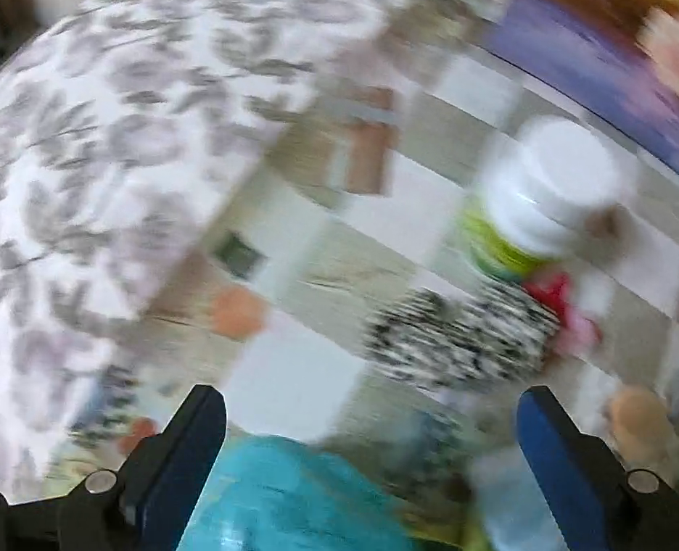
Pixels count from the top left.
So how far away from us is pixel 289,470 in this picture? 13.7 centimetres
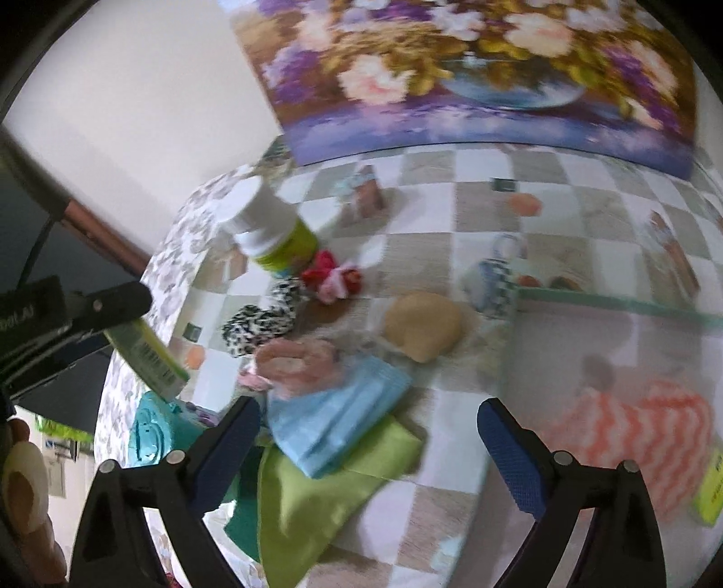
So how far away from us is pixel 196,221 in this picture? 43.8 centimetres
